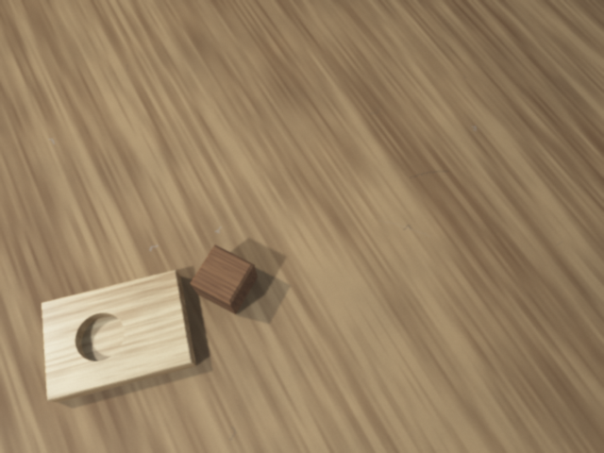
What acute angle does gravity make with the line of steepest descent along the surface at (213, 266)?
About 90°.

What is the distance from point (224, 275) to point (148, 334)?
About 48 millimetres.

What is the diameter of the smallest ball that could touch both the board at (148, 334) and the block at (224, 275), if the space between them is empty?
About 8 millimetres.

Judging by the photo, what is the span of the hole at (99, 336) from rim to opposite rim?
About 24 millimetres.

